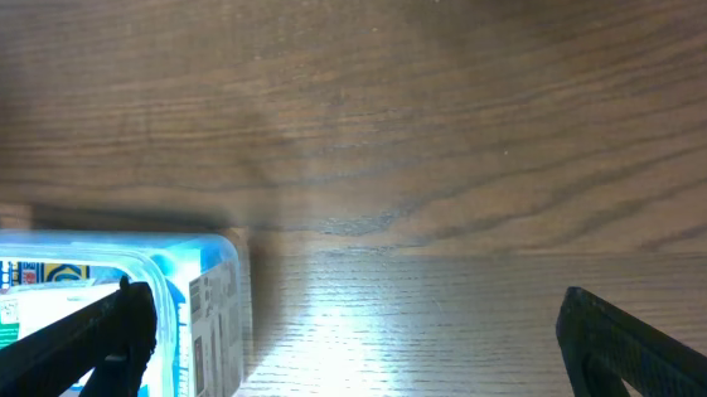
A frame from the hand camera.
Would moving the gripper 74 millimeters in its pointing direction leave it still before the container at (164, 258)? yep
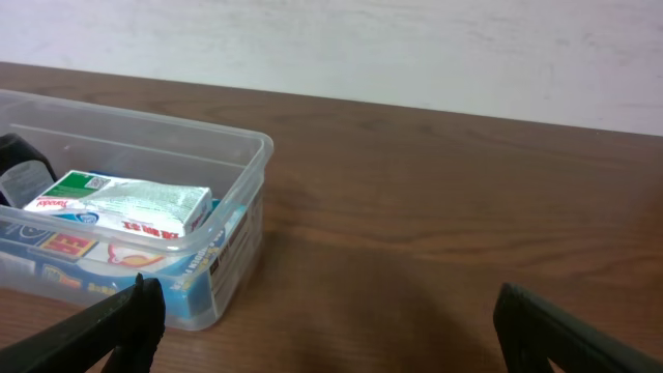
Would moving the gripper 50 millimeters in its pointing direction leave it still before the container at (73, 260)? yep
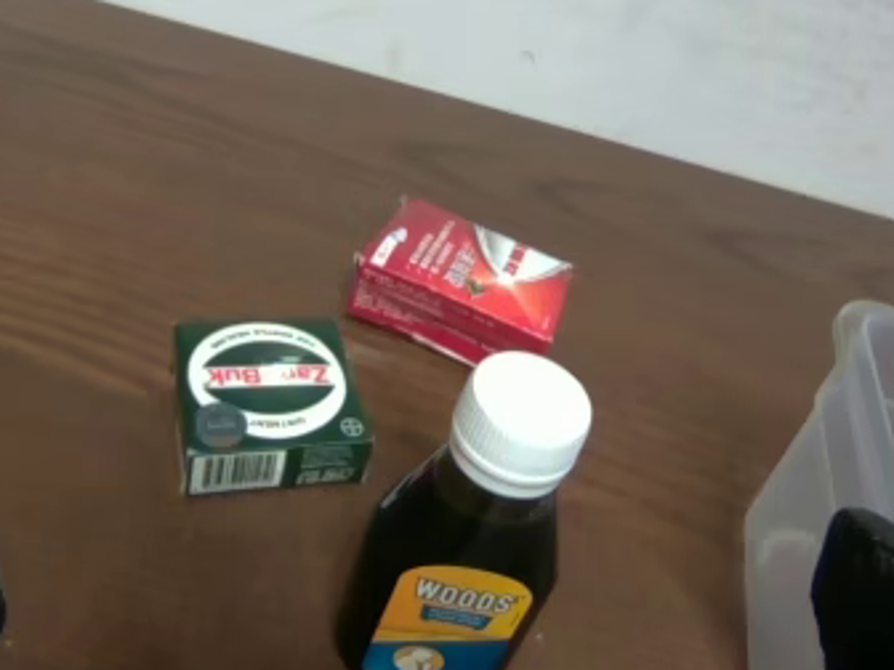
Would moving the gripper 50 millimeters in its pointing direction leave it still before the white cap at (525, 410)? yep
